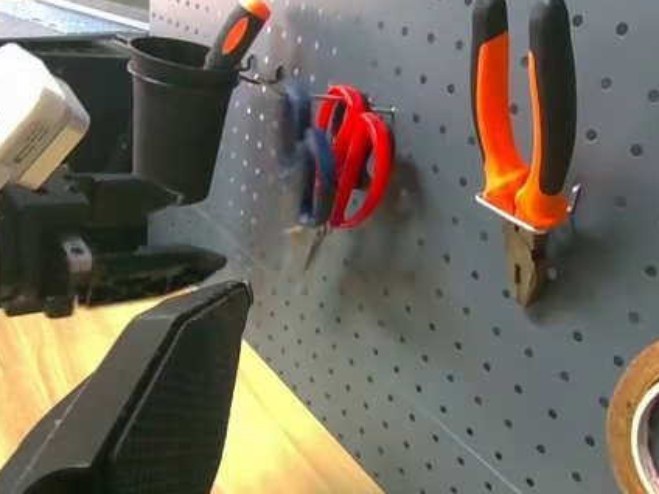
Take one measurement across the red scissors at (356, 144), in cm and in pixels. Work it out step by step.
Physical size ≈ 8.2 cm
Endpoints: (348, 85), (366, 218)
Size in the image = sqrt((366 - 348)^2 + (218 - 85)^2) = 134 px
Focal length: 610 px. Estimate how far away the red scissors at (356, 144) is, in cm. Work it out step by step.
Distance = focal length * physical size / size in the image = 610 * 8.2 / 134 = 37.3 cm
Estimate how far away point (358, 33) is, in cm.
40.0
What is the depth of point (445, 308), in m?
0.381
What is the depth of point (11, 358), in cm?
54.2
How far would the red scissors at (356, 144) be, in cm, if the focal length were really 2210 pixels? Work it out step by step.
Distance = focal length * physical size / size in the image = 2210 * 8.2 / 134 = 135.2 cm
